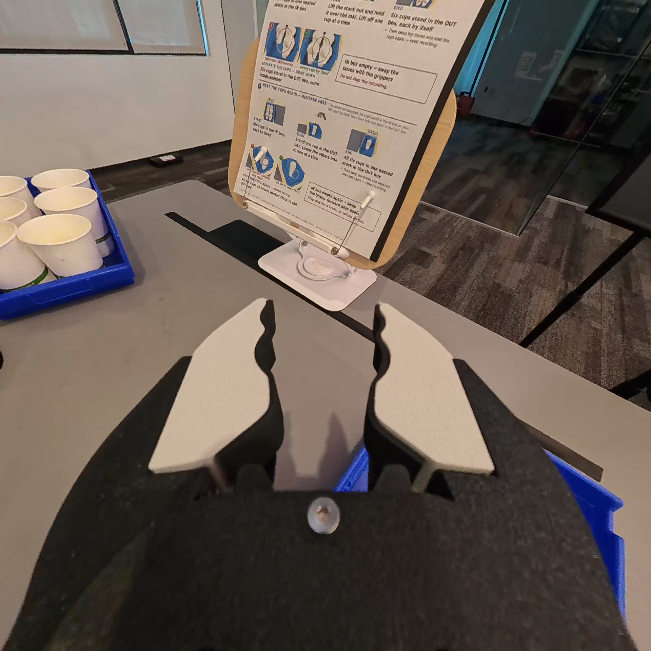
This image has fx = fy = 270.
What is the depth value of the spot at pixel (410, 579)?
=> Roughly 0.04 m.
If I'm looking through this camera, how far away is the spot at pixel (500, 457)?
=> Roughly 0.06 m.
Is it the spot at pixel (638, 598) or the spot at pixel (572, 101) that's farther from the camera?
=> The spot at pixel (572, 101).
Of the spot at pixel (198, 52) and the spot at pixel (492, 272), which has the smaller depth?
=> The spot at pixel (492, 272).
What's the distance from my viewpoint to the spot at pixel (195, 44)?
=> Roughly 2.52 m.
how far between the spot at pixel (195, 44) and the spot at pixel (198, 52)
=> Roughly 0.06 m.
